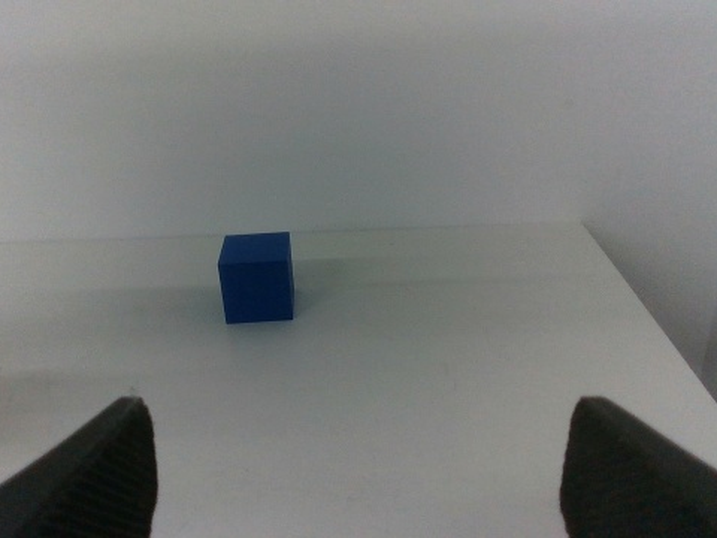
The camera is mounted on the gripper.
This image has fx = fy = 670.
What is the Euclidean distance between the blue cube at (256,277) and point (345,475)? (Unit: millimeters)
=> 173
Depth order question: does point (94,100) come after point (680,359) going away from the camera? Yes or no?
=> Yes.
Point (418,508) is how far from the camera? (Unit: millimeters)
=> 348
